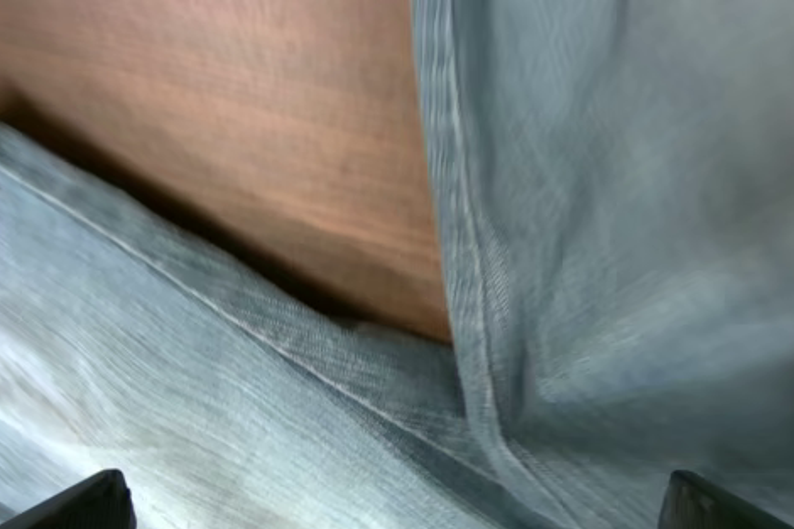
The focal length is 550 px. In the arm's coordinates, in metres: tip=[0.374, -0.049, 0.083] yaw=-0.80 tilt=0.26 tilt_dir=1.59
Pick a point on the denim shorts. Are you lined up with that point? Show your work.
Denim shorts: pixel (683, 146)
Where the gripper would land: (450, 335)
Error right in the image ≈ 0.063 m
Error up in the image ≈ 0.060 m
Image right, in the arm's axes = (cos(yaw), sin(yaw)) = (cos(-0.80), sin(-0.80)) = (0.697, -0.717)
Image up, in the arm's axes = (-sin(yaw), cos(yaw)) = (0.717, 0.697)
Move = error right · image right + error up · image up = 0.063 · (0.697, -0.717) + 0.060 · (0.717, 0.697) = (0.087, -0.003) m
Goal = tip + move = (0.374, -0.049) + (0.087, -0.003) = (0.461, -0.052) m
Length of the move = √(0.087² + (-0.003)²) = 0.087 m
Lined up (within 0.02 m)? 0.087 ≥ 0.02, so no
